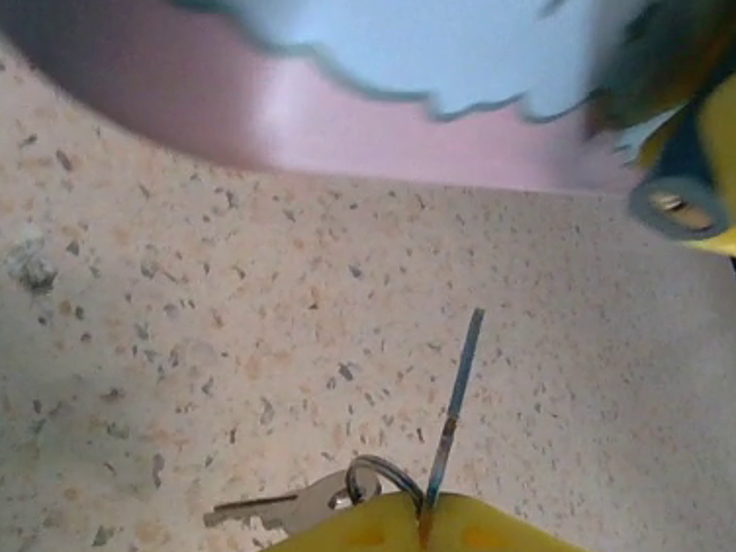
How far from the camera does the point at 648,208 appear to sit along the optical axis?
9.2cm

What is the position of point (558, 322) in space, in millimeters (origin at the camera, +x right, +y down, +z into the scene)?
(71, 17, 279)

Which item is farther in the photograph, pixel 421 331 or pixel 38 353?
pixel 421 331

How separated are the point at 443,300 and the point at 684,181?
0.436ft

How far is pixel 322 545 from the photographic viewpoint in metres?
0.078

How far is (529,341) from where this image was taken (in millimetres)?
252

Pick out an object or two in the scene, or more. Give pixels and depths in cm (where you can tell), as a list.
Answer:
- thin key [455,392]
- speckled beige tabletop [20,384]: 10.9 cm

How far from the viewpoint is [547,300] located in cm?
27.6

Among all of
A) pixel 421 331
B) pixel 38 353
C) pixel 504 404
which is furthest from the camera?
pixel 504 404

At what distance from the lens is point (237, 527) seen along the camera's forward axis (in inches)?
5.22

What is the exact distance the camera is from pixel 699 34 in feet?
0.265

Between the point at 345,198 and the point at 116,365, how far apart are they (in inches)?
3.20

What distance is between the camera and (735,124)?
7.6 centimetres

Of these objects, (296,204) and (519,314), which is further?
(519,314)

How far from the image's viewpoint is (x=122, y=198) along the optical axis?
133 millimetres

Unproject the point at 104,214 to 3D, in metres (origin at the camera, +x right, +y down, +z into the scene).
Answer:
(-0.044, -0.010, 0.129)

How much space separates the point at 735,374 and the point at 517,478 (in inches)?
14.50
